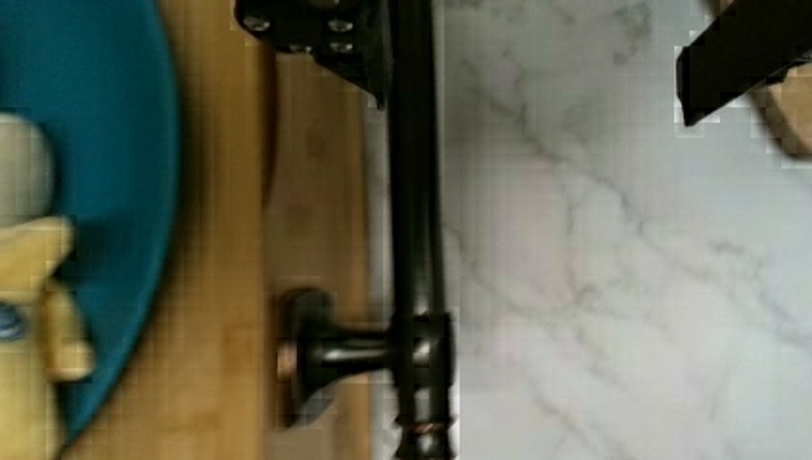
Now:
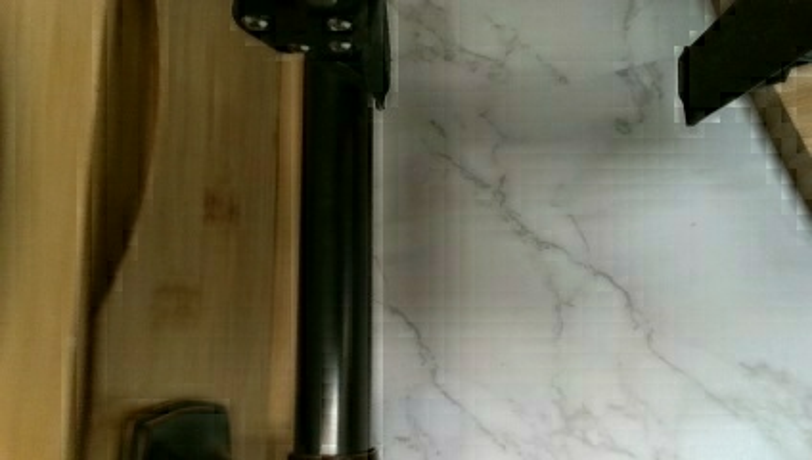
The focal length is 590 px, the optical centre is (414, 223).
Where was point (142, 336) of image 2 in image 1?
[284, 240]
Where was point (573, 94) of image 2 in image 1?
[580, 34]
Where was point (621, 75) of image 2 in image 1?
[618, 15]
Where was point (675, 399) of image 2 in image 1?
[659, 274]
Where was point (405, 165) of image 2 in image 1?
[441, 99]
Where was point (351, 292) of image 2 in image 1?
[429, 202]
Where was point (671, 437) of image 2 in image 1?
[656, 302]
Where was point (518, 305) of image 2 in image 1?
[538, 209]
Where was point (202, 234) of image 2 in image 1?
[305, 164]
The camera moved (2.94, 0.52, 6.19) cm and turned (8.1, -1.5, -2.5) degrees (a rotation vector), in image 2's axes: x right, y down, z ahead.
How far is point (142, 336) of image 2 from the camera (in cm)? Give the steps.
In image 1: (284, 240)
Lens distortion: small
With the camera's turn undone = (284, 240) rotated by (-8.1, 1.5, 2.5) degrees = (296, 319)
Parallax in x = 296 - 142 = 154 px
Pixels from centre = 296 - 414 = -118 px
Depth = (focal length * move right - pixels from centre * move ahead) / parallax = (590 * 2.94 - (-118) * 6.19) / 154 = (1734.6 - (-730.42)) / 154 = 2465.02 / 154 = 16.0 cm
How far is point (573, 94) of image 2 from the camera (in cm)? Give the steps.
In image 1: (580, 34)
Lens distortion: small
With the camera's turn undone = (580, 34) rotated by (-8.1, 1.5, 2.5) degrees = (597, 129)
Parallax in y = 129 - 94 = 35 px
Pixels from centre = 129 - 223 = -94 px
Depth = (focal length * move down - pixels from centre * move ahead) / parallax = (590 * 0.52 - (-94) * 6.19) / 35 = (306.8 - (-581.86)) / 35 = 888.66 / 35 = 25.4 cm
